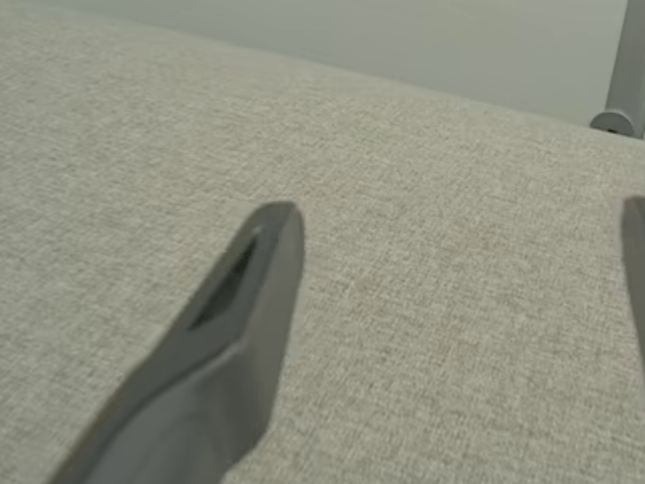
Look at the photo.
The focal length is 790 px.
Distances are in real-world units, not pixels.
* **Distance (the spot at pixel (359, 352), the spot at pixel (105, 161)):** 123 mm
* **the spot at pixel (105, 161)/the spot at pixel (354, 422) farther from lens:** The spot at pixel (105, 161)
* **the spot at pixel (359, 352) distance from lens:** 208 mm
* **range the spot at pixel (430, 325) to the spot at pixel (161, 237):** 86 mm
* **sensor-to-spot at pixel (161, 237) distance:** 245 mm
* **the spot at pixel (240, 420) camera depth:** 88 mm
